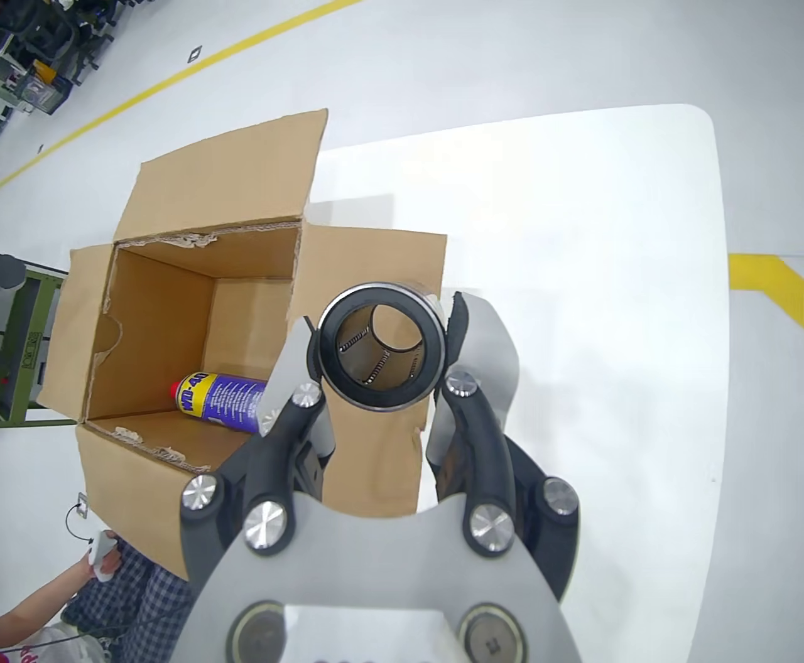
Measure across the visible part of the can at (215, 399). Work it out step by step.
Physical size ≈ 6.1 cm
Opposite edges: (212, 422), (220, 375)
Apparent size = √((220 - 212)² + (422 - 375)²) = 48 px
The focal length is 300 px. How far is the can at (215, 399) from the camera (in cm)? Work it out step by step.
Depth = focal length · physical size / apparent size = 300 · 6.1 / 48 = 38.1 cm
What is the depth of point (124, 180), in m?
1.894
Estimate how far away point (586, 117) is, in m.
0.324
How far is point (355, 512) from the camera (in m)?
0.219
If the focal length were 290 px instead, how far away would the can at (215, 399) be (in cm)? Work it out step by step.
Depth = focal length · physical size / apparent size = 290 · 6.1 / 48 = 36.9 cm
